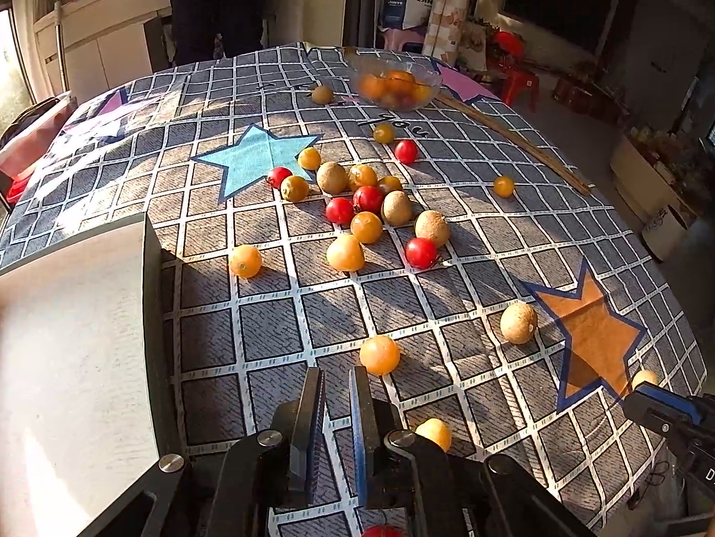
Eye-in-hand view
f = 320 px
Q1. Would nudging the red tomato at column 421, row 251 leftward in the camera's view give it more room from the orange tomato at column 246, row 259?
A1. no

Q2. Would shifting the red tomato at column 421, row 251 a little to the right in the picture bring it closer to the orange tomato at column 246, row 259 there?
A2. no

